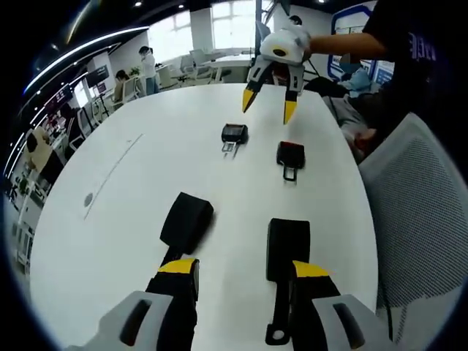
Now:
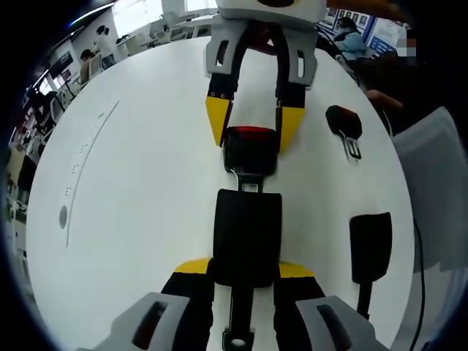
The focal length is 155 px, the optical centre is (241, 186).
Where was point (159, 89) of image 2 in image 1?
[169, 130]
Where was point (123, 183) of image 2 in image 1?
[134, 185]
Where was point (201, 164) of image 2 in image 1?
[178, 181]
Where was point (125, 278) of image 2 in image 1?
[116, 238]
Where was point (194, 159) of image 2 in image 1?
[176, 177]
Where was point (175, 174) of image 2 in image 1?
[163, 184]
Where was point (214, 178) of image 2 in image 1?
[183, 188]
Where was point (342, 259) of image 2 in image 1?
[260, 256]
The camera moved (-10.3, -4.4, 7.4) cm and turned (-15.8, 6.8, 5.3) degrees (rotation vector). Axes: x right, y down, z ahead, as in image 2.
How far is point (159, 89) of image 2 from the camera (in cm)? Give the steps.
Same point in image 1: (169, 130)
Lens distortion: too large to triangulate
Depth ≈ 21.9 cm
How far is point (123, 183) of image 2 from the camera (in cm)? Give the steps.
Same point in image 1: (134, 185)
Lens distortion: too large to triangulate
Depth ≈ 15.3 cm
